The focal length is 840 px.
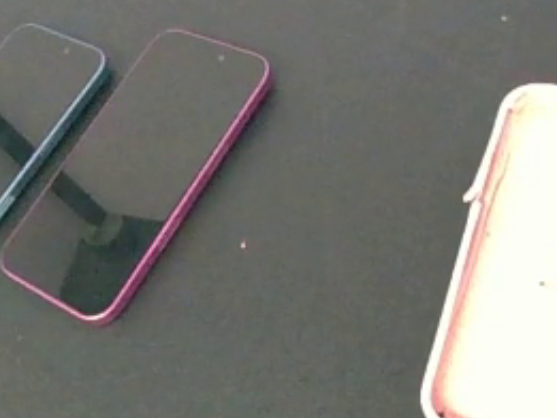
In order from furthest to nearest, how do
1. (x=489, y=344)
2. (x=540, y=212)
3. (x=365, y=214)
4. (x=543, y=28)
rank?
1. (x=543, y=28)
2. (x=365, y=214)
3. (x=540, y=212)
4. (x=489, y=344)

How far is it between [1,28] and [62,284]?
0.598 ft

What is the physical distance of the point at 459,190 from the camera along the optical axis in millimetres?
345

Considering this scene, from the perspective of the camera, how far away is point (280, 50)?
407 millimetres

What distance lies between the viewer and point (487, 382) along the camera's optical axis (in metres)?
0.301

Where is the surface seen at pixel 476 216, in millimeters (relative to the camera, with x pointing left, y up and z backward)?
(-78, -3, -330)

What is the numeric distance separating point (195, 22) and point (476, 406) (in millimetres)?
242

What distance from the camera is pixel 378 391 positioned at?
0.312m

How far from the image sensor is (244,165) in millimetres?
379

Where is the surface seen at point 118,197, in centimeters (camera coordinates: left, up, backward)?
(7.3, 0.5, -37.9)

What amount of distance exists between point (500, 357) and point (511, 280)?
0.031 metres

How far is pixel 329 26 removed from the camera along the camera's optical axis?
40.7cm

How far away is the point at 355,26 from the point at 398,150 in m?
0.076

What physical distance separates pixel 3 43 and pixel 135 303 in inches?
7.34

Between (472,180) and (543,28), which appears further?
(543,28)

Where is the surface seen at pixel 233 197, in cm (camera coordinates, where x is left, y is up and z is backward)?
(2.0, 0.5, -37.2)

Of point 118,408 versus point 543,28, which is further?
point 543,28

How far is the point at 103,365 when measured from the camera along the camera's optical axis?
13.67 inches

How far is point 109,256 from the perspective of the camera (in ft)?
1.199

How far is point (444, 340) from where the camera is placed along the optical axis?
30.9 centimetres

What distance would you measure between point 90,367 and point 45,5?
8.83 inches

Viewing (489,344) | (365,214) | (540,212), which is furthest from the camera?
(365,214)
